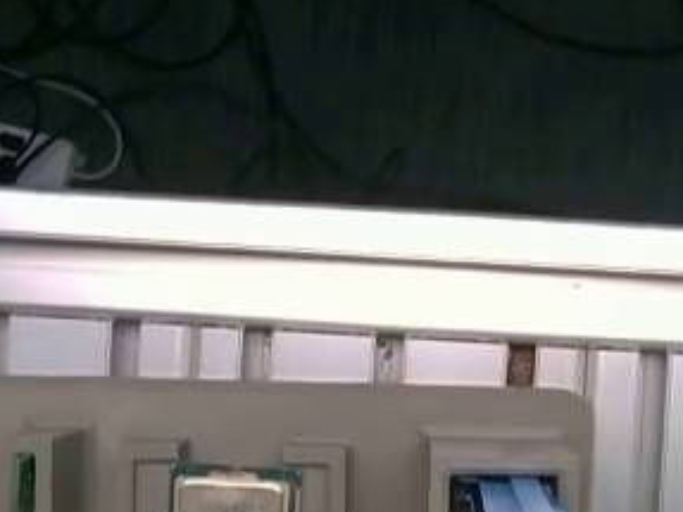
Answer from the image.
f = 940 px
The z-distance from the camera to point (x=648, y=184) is 1062 mm.
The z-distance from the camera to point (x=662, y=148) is 1063 mm.
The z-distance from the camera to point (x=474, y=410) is 272 mm.
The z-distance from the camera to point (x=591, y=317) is 276 mm.
